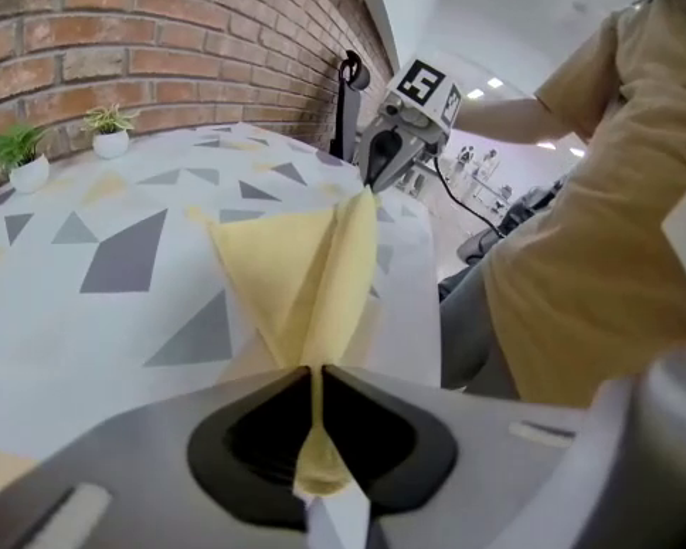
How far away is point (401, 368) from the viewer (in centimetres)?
17.9

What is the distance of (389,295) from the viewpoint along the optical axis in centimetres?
23.7

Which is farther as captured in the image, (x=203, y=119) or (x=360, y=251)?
(x=203, y=119)

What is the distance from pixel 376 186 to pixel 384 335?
0.214m

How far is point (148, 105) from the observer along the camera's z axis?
0.233m

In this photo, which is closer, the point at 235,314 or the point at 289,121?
the point at 235,314

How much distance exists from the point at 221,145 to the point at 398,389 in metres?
0.498

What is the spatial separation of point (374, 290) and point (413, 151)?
8.09 inches

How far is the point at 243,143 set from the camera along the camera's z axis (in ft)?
1.293

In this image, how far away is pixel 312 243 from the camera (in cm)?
24.1

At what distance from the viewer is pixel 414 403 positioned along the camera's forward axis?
0.247 feet

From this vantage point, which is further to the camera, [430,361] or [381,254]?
[381,254]

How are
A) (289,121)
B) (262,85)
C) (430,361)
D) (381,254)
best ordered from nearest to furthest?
(430,361)
(381,254)
(262,85)
(289,121)

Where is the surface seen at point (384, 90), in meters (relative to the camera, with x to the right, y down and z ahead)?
(0.522, -1.942, 1.838)

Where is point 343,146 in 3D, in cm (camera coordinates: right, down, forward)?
(1.9, -59.1, 89.8)

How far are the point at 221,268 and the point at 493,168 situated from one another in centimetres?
469.0

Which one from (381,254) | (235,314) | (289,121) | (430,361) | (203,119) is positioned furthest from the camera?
(289,121)

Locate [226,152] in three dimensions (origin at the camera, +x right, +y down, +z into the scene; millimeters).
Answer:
(-220, -239, 334)

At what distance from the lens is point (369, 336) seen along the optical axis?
0.188 meters

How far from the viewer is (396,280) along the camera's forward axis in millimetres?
262

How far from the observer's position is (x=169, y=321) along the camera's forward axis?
4.64 inches

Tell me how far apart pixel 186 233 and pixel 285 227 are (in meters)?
0.112

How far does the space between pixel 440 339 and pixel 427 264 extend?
13.3 cm
